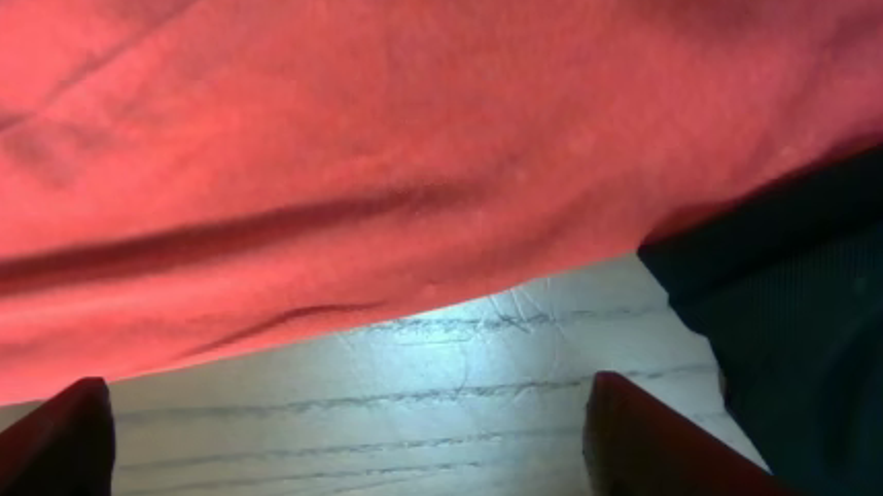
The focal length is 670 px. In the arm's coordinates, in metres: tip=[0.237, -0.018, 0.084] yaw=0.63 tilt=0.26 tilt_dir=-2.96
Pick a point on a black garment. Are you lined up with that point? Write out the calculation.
Black garment: pixel (836, 282)
Spot straight below the gripper: (428, 205)
Error right in the image ~ 0.098 m
Error up in the image ~ -0.007 m
Image right, in the arm's axes = (cos(yaw), sin(yaw)) = (cos(0.63), sin(0.63)) = (0.808, 0.589)
Image up, in the arm's axes = (-sin(yaw), cos(yaw)) = (-0.589, 0.808)
Move = error right * image right + error up * image up = 0.098 * (0.808, 0.589) + (-0.007) * (-0.589, 0.808) = (0.083, 0.052) m
Goal = tip + move = (0.237, -0.018) + (0.083, 0.052) = (0.320, 0.034) m
Distance to move = sqrt(0.083**2 + 0.052**2) = 0.098 m
Lined up (within 0.02 m)? 0.098 >= 0.02, so no
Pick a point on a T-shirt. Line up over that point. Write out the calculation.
T-shirt: pixel (320, 71)
Spot straight below the gripper: (428, 205)
Error right in the image ~ -0.031 m
Error up in the image ~ 0.035 m
Image right, in the arm's axes = (cos(yaw), sin(yaw)) = (cos(0.63), sin(0.63)) = (0.808, 0.589)
Image up, in the arm's axes = (-sin(yaw), cos(yaw)) = (-0.589, 0.808)
Move = error right * image right + error up * image up = -0.031 * (0.808, 0.589) + 0.035 * (-0.589, 0.808) = (-0.046, 0.010) m
Goal = tip + move = (0.237, -0.018) + (-0.046, 0.010) = (0.191, -0.008) m
Distance to move = sqrt((-0.046)**2 + 0.010**2) = 0.047 m
Lined up to begin with (within 0.02 m)? 0.047 >= 0.02, so no
